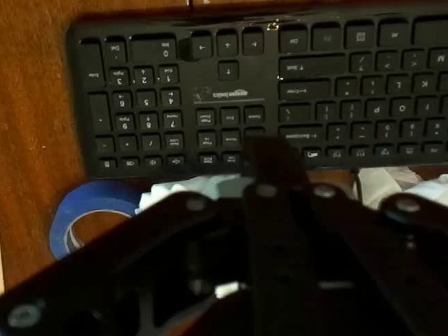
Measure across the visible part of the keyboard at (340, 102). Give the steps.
Real size ≈ 13.3 cm
Opposite edges: (336, 4), (344, 167)
Size in pixels = √((344 - 336)² + (167 - 4)²) = 163 px
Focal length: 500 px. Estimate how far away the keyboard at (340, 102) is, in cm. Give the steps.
Distance = focal length × real size / size in pixels = 500 × 13.3 / 163 = 40.8 cm
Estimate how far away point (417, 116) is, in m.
0.394
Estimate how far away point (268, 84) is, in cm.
38.7
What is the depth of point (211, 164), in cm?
41.5
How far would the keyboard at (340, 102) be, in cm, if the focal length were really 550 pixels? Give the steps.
Distance = focal length × real size / size in pixels = 550 × 13.3 / 163 = 44.9 cm
